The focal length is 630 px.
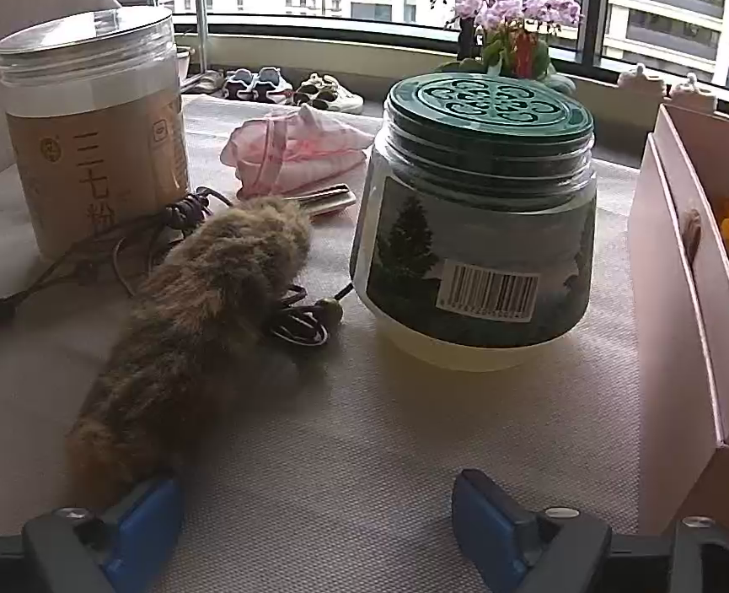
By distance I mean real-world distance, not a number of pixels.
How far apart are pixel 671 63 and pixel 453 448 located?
2.180 metres

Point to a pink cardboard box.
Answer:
(696, 288)

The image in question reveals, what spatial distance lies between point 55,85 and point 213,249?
9.0 centimetres

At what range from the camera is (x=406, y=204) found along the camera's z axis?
0.184 meters

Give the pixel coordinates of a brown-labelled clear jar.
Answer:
[98,137]

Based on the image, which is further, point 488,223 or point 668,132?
point 668,132

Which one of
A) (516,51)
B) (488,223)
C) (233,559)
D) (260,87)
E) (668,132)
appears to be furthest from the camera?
(260,87)

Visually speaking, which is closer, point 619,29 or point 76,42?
point 76,42

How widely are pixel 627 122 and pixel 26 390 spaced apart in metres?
2.104

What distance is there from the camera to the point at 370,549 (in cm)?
15.5

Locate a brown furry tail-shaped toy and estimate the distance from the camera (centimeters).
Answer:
[195, 326], 17.8 centimeters

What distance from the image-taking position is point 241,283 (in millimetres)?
198

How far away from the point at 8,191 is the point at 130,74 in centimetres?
17.0

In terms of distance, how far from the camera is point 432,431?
19.0 cm

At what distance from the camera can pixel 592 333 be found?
0.235 metres

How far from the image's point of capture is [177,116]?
9.71 inches

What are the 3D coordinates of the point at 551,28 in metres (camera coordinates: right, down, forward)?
(0.551, -0.784, 1.659)

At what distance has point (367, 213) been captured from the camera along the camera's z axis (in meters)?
0.203

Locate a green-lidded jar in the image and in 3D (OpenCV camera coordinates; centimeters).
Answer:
(485,221), at (3.5, -2.1, 17.6)

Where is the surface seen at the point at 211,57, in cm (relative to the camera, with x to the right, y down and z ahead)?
(-58.4, -94.4, 228.8)

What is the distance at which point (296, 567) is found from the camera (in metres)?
0.149

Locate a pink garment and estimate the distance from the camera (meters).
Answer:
(300, 149), 0.319 meters

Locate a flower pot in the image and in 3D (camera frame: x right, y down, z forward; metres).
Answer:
(511,35), at (0.427, -0.751, 1.666)
